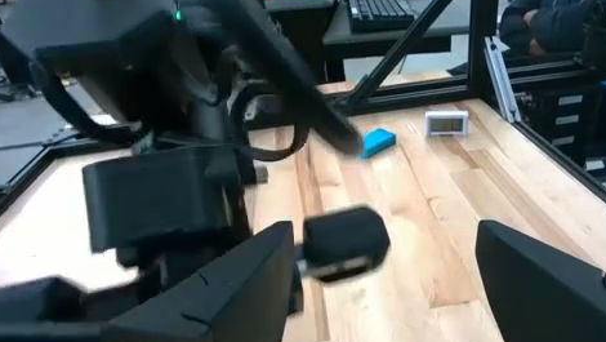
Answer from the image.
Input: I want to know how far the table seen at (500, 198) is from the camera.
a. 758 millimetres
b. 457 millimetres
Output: b
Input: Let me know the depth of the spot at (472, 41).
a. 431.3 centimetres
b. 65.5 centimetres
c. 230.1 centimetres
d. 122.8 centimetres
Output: b
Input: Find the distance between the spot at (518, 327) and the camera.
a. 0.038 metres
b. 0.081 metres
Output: b
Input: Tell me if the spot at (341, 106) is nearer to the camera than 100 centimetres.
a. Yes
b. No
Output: a
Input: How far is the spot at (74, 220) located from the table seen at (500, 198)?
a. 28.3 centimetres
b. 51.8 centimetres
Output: b
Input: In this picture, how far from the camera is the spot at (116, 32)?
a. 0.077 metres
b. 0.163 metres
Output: b
